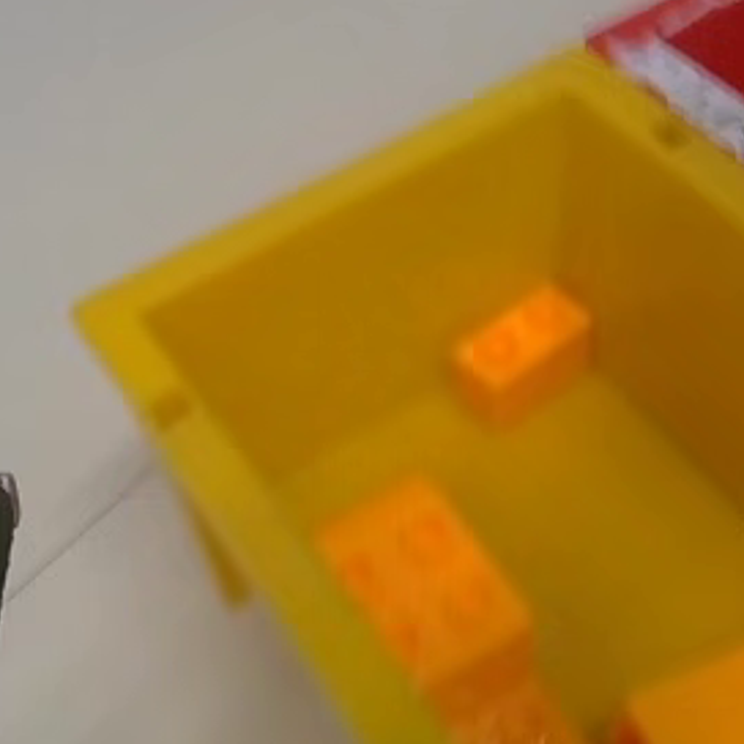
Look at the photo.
| the block at <512, 362> - width | 24 millimeters |
| real length of the block at <512, 362> | 34 millimeters |
